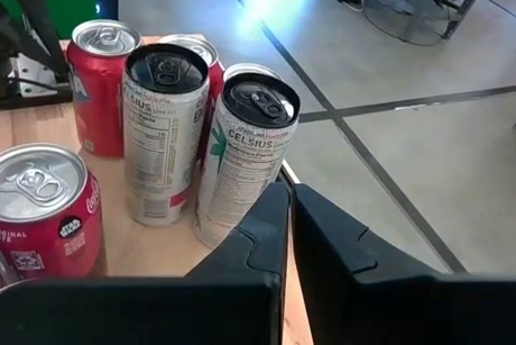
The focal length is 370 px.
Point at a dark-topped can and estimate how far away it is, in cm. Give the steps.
Location: (167, 70)
Endpoints: (125, 134), (200, 134)
Span in pixels = 200 - 125 = 75 px
Physical span ≈ 5.2 cm
Depth = focal length × physical span / span in pixels = 370 × 5.2 / 75 = 25.7 cm
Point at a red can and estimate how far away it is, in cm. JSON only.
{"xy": [104, 39], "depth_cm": 30.2}
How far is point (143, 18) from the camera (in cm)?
242.8
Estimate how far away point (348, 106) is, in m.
2.24
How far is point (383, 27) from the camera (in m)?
3.13
